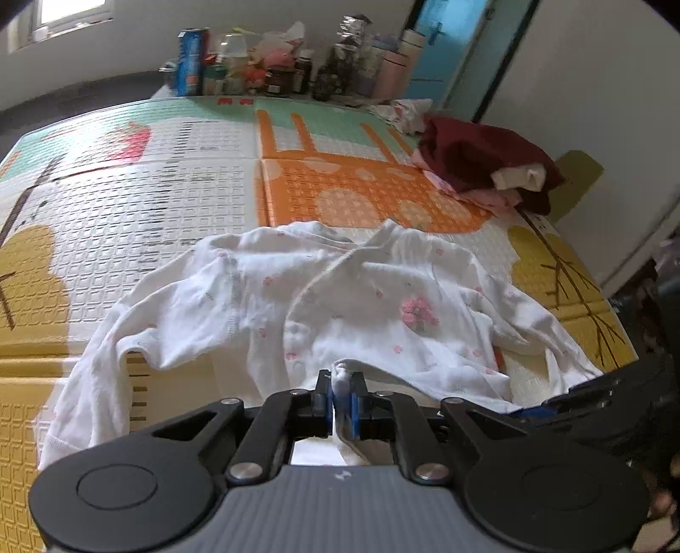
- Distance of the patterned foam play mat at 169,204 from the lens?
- About 30.1 cm
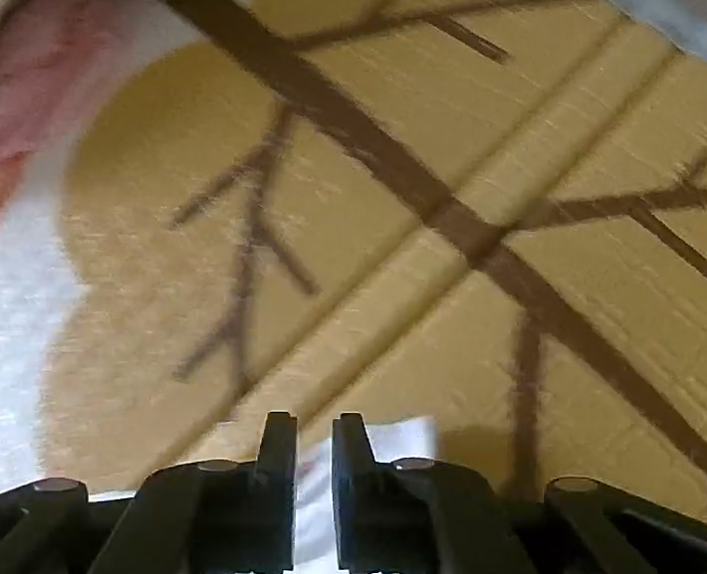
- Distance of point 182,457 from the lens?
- About 25.1 cm
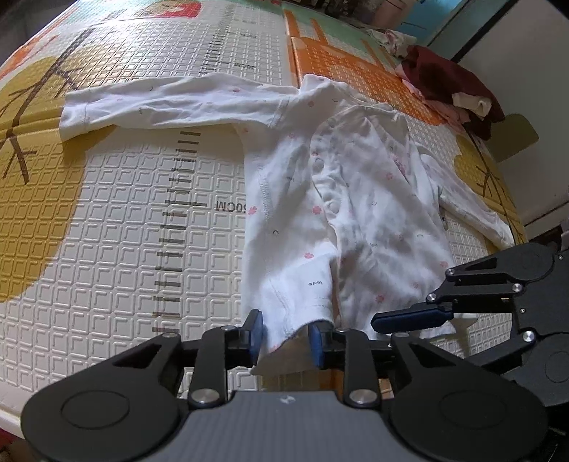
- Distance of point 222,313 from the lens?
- About 17.4 cm
